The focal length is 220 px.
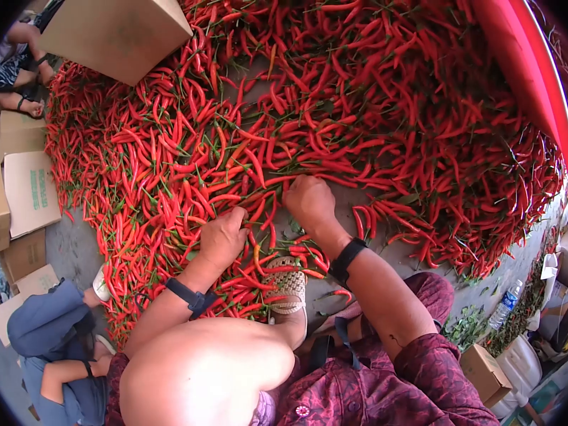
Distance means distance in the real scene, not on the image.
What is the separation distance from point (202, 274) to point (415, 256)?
0.46 m

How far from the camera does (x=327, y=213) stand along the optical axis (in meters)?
0.34

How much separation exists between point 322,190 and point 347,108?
0.16m

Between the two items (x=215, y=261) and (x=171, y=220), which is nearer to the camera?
(x=215, y=261)

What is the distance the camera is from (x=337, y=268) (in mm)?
315

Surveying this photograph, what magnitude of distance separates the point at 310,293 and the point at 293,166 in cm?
28.7

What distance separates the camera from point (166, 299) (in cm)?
29.7

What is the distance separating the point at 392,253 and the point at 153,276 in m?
0.54

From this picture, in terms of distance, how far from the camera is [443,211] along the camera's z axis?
0.39 metres

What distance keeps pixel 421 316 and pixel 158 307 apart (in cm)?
39.1

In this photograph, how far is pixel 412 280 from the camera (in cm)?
40.8

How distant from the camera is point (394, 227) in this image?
42.5 cm

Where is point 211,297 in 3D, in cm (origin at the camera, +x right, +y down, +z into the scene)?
(-14.1, 16.3, 38.3)

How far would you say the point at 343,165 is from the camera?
39.2 centimetres

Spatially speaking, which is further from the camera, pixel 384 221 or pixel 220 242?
pixel 384 221

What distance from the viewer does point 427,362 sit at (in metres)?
0.16

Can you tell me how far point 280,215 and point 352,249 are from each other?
0.18m

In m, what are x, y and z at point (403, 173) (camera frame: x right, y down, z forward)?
(0.226, -0.076, 0.366)

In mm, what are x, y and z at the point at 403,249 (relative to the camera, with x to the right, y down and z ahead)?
(276, 82, 444)

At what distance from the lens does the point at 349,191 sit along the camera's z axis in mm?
428

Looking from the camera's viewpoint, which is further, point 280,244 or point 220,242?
point 280,244
